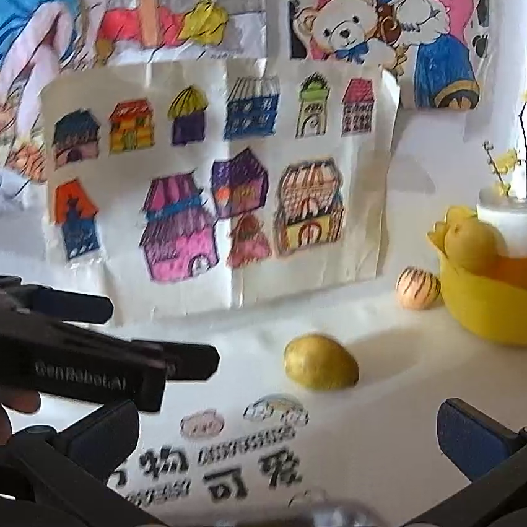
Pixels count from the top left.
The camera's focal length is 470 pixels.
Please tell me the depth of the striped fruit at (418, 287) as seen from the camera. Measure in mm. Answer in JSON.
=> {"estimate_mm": 532}
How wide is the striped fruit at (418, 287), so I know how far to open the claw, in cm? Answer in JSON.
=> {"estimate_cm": 5.3}
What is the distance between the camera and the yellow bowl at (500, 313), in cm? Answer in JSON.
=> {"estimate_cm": 44.2}
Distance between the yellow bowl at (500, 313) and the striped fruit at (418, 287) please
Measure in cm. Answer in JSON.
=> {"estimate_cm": 11.4}
